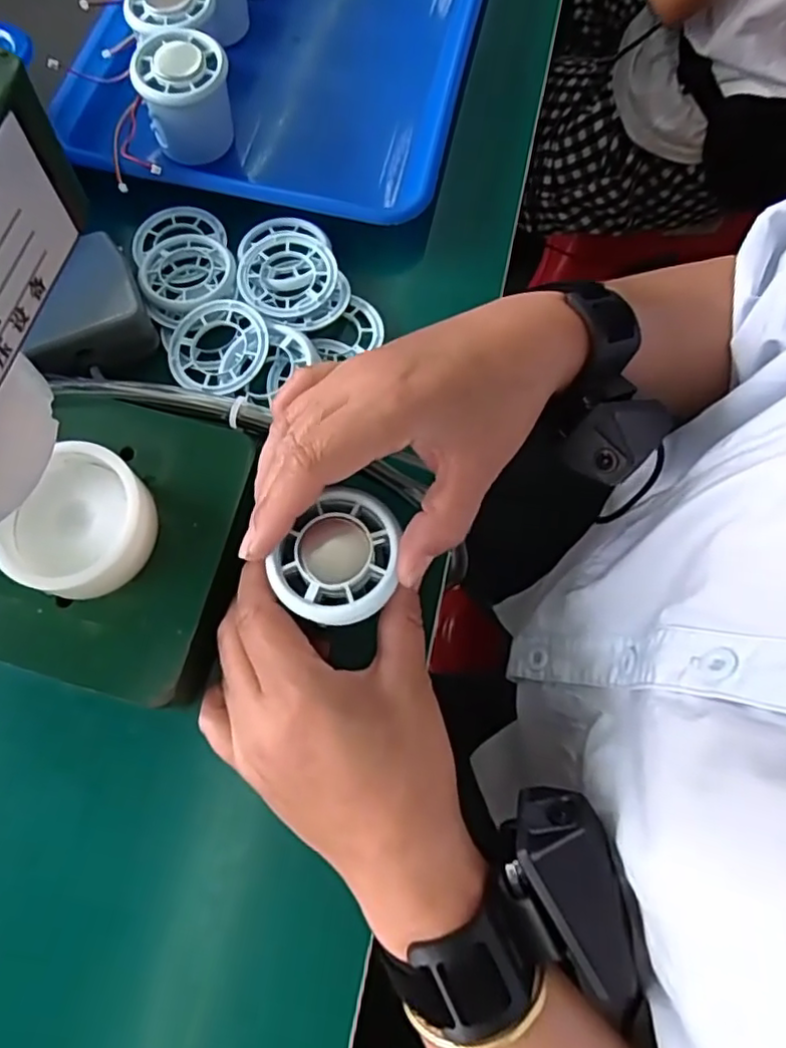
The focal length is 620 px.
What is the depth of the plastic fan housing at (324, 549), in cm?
25.5
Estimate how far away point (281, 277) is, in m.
0.35
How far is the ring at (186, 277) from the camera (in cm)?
36.5
